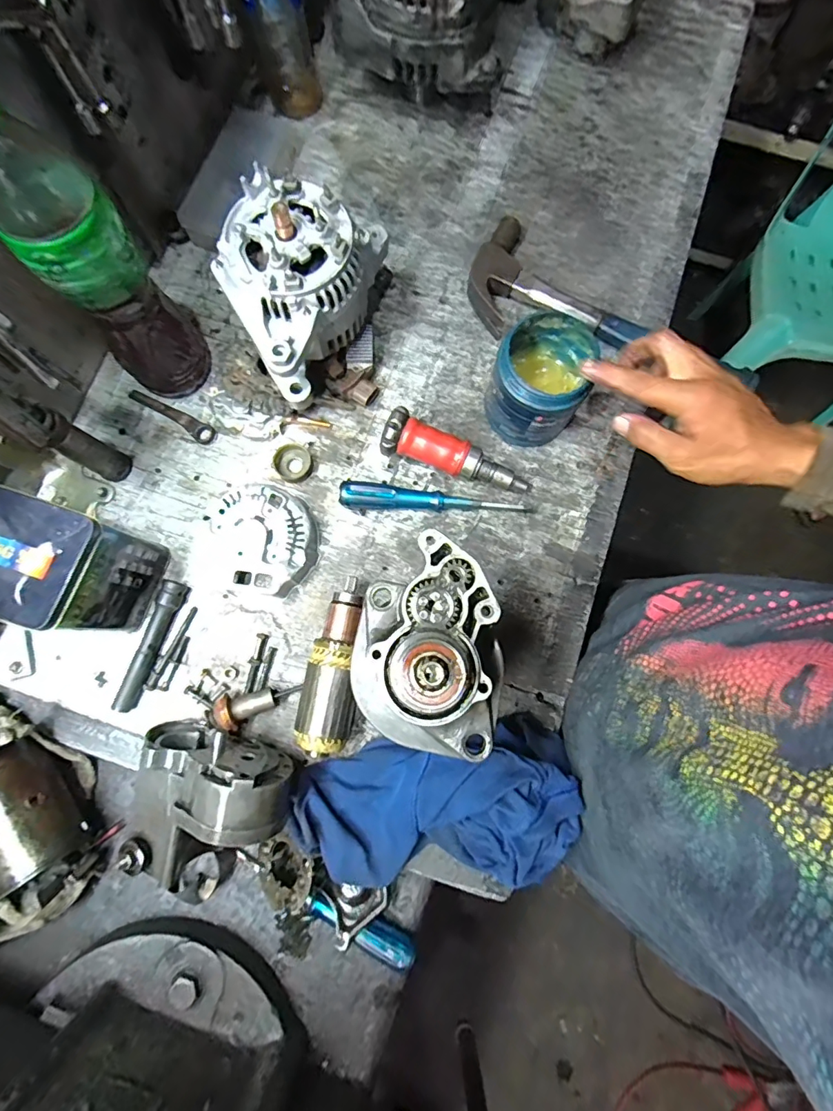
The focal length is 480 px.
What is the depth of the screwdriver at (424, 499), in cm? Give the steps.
Opposite edges: (339, 502), (523, 504)
Actual size across the view ≈ 18.7 cm
Apparent size = √((523 - 339)² + (504 - 502)²) = 184 px
Distance from the camera = focal length × actual size / apparent size = 480 × 18.7 / 184 = 48.8 cm
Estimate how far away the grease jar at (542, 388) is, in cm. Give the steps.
Opposite edges: (560, 314), (522, 448)
Actual size across the view ≈ 13.7 cm
Apparent size = √((560 - 522)² + (448 - 314)²) = 139 px
Distance from the camera = focal length × actual size / apparent size = 480 × 13.7 / 139 = 47.3 cm
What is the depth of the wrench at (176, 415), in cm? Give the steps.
Opposite edges: (128, 396), (214, 439)
Actual size across the view ≈ 10.2 cm
Apparent size = √((214 - 128)² + (439 - 396)²) = 96 px
Distance from the camera = focal length × actual size / apparent size = 480 × 10.2 / 96 = 51.0 cm
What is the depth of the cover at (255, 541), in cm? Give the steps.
Opposite edges: (261, 483), (261, 595)
Actual size across the view ≈ 11.0 cm
Apparent size = 595 - 483 = 112 px
Distance from the camera = focal length × actual size / apparent size = 480 × 11.0 / 112 = 47.1 cm
